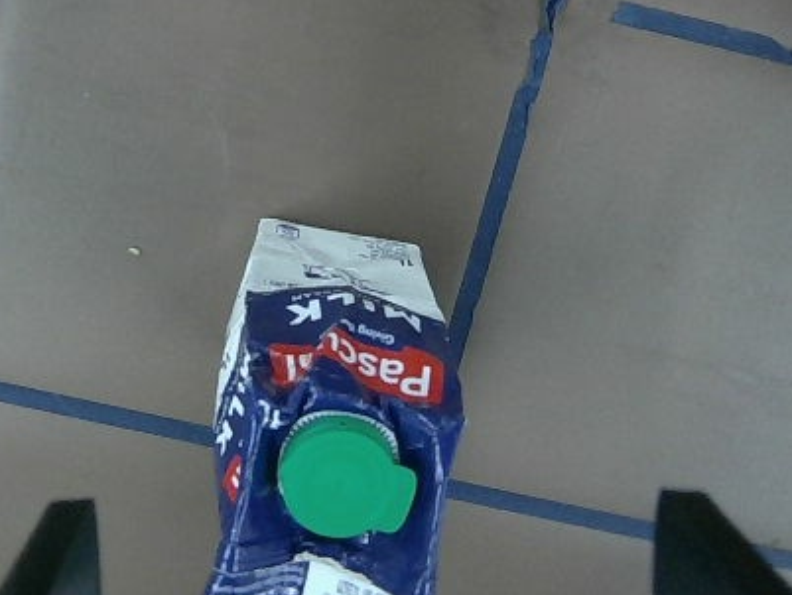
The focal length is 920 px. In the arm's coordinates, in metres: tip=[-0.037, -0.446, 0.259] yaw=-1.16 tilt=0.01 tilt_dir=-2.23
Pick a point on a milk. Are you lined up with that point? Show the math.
Milk: at (330, 483)
Where the gripper would land: (344, 346)
Error right in the image ≈ -0.006 m
Error up in the image ≈ -0.028 m
Image right, in the arm's axes = (cos(yaw), sin(yaw)) = (cos(-1.16), sin(-1.16)) = (0.399, -0.917)
Image up, in the arm's axes = (-sin(yaw), cos(yaw)) = (0.917, 0.399)
Move = error right × image right + error up × image up = -0.006 × (0.399, -0.917) + (-0.028) × (0.917, 0.399) = (-0.028, -0.006) m
New position = tip + move = (-0.037, -0.446) + (-0.028, -0.006) = (-0.065, -0.452) m
Length of the move = √((-0.028)² + (-0.006)²) = 0.029 m
Lined up (within 0.02 m)? 0.029 ≥ 0.02, so no
